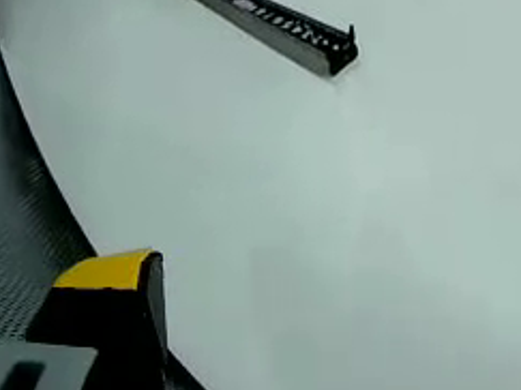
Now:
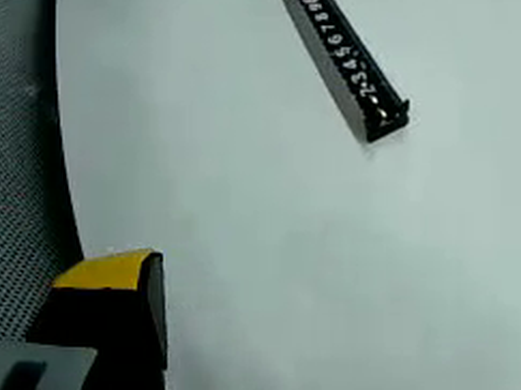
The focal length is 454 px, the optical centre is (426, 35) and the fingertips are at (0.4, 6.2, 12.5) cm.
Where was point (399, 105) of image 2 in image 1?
[346, 37]
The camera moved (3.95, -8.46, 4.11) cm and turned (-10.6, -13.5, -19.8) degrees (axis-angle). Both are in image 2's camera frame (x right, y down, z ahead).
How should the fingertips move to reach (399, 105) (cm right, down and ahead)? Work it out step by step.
In image 1: (346, 37)
Lens distortion: small
Without the rotation = (346, 37) rotated by (10.6, 13.5, 19.8) degrees = (470, -55)
Disparity in y = -55 − 105 = -160 px
Pixels from centre = -55 − 35 = -90 px
Depth = (focal length × move down − pixels from centre × move ahead) / disparity = (454 × (-8.46) − (-90) × 4.11) / (-160) = (-3840.84 − (-369.9)) / (-160) = -3470.94 / (-160) = 21.7 cm
Right of the camera = (x − centre x) × depth / focal length = (399 − 426) × 21.7 / 454 = -1.3 cm
Down from the camera = (y − centre y) × depth / focal length = (105 − 35) × 21.7 / 454 = 3.3 cm
From the fingertips = (right, down, depth) − fingertips = (-1.3, 3.3, 21.7) − (0.4, 6.2, 12.5) = (-1.7, -2.9, 9.2) cm
Between the fingers? no
